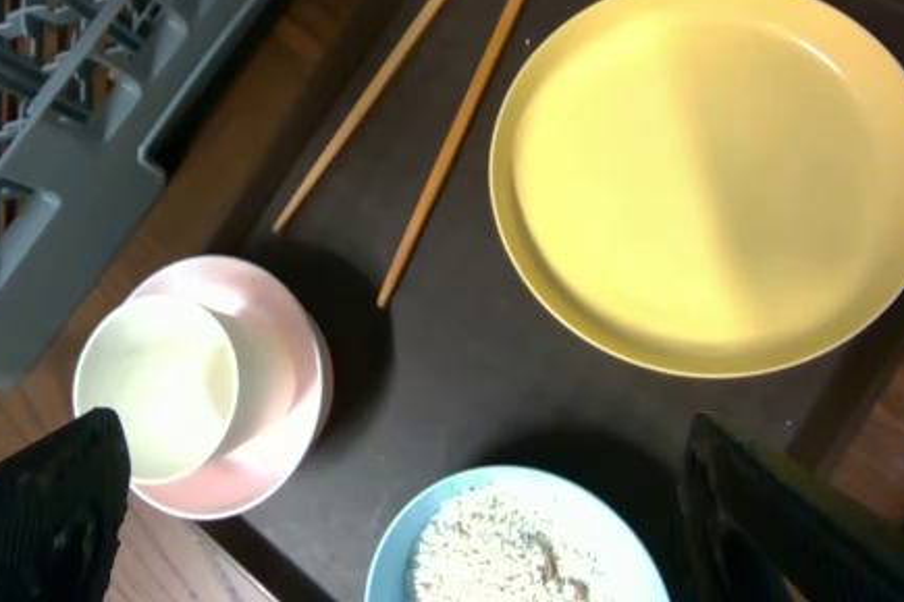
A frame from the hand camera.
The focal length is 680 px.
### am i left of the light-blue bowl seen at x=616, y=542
Yes

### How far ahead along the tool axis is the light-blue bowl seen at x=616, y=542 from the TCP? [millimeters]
Looking down the gripper's axis, the fingertips are behind the light-blue bowl seen at x=616, y=542 by 122 millimeters.

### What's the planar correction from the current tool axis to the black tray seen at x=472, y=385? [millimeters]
The alignment correction needed for the black tray seen at x=472, y=385 in the end effector's frame is 36 millimeters right and 134 millimeters down.

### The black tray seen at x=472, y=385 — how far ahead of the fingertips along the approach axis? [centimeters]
Depth-wise, along the approach, the black tray seen at x=472, y=385 lies in front of the fingers by 19.2 centimeters.

